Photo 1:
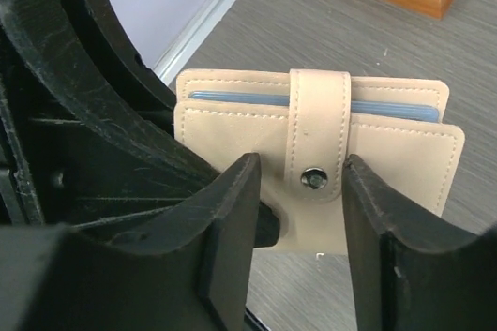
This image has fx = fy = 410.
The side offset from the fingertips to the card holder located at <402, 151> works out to 3.8 centimetres to the right.
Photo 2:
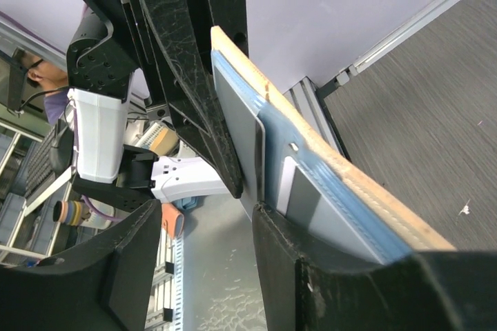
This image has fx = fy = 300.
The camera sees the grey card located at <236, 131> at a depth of 14.4 centimetres.
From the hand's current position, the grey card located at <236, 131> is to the right.
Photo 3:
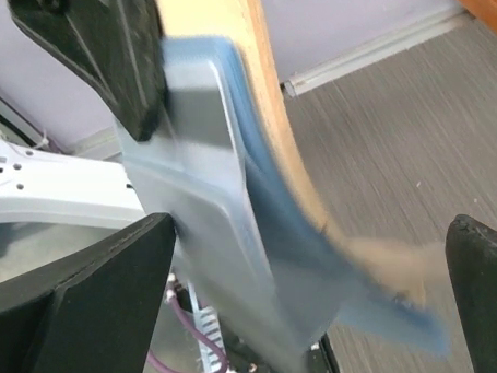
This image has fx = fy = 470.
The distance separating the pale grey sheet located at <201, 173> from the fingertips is 4.8 centimetres.
